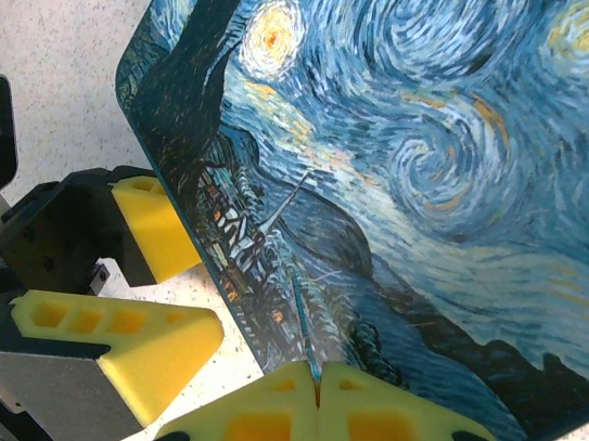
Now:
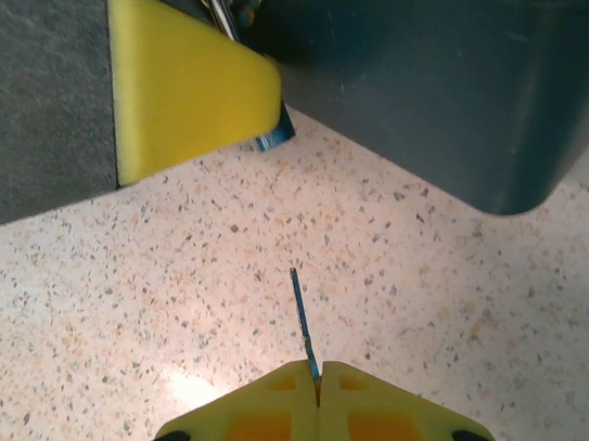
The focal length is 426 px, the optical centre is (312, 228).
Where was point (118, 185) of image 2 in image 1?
moved
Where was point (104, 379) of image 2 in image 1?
out of view
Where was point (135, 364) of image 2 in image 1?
out of view
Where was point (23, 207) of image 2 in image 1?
moved
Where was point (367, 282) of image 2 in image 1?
hidden
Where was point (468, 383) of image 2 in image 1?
out of view
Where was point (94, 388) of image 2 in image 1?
out of view
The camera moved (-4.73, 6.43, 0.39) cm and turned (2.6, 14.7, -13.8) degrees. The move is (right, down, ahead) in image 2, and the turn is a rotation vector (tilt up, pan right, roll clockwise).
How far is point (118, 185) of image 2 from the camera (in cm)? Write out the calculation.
Match in image 1: it moved, so can't triangulate
Depth by eye: about 7.9 cm
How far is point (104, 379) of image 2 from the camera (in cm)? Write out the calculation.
Match in image 1: out of view, so can't triangulate
Depth by eye: about 19.0 cm
